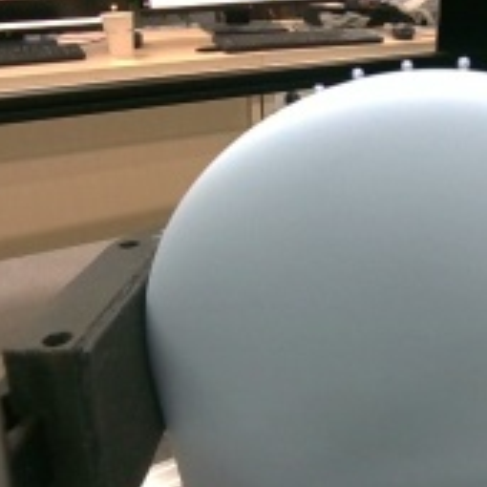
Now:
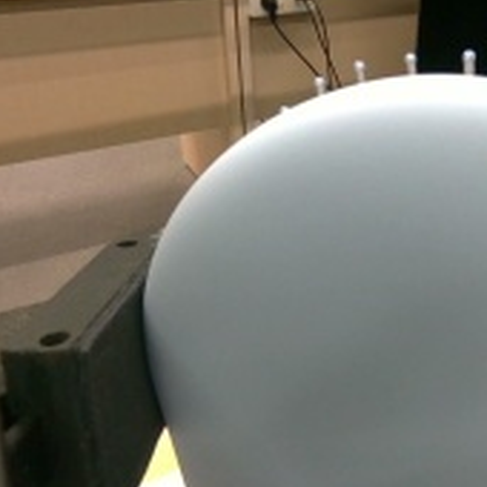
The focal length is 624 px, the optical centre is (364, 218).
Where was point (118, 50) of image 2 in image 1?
[153, 145]
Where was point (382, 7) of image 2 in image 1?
hidden
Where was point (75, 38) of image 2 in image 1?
[115, 136]
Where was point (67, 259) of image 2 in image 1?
hidden
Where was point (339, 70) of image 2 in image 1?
hidden
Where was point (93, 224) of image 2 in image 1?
hidden
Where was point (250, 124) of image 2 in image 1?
hidden
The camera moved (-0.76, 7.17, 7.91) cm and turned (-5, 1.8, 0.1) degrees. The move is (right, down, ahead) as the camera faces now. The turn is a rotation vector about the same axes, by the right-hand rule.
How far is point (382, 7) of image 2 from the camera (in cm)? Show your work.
In image 1: hidden, so can't triangulate
Depth ~ 169.3 cm
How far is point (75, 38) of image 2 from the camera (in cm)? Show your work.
In image 1: (115, 136)
Lens distortion: small
Without the rotation = (115, 136) rotated by (5, -1.8, -0.1) degrees = (88, 79)
Disparity in y = 79 - 38 = 41 px
Pixels from centre = 79 - 218 = -139 px
Depth = (focal length * move down - pixels from centre * move ahead) / disparity = (624 * 7.17 - (-139) * 7.91) / 41 = (4474.08 - (-1099.49)) / 41 = 5573.57 / 41 = 135.9 cm
